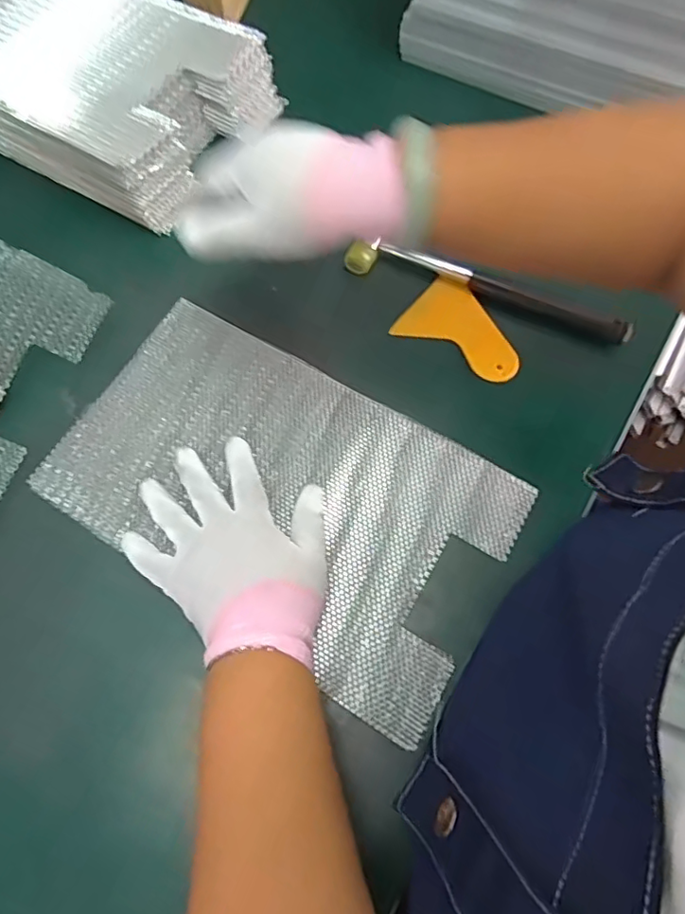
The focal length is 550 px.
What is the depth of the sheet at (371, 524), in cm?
41.8
